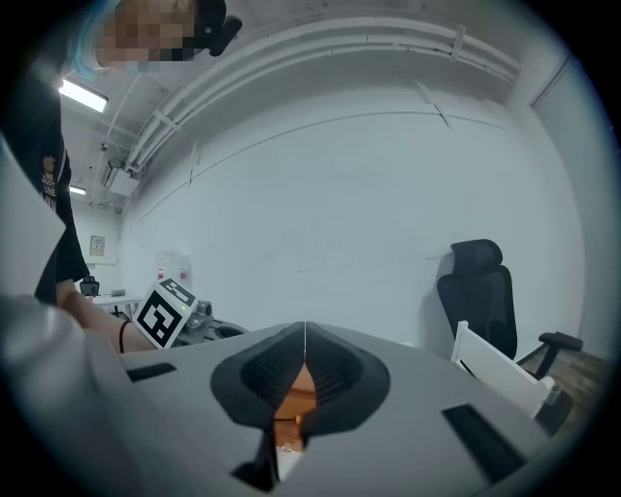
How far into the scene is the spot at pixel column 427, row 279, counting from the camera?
67.2 cm
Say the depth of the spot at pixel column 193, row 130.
146.4 cm
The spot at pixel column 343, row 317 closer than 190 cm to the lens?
yep
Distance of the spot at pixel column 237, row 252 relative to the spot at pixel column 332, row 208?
72.2 cm
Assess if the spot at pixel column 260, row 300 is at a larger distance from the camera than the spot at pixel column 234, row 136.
nope
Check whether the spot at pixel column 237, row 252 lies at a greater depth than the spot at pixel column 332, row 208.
yep
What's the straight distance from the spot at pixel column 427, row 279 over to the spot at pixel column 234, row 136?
194.6 cm
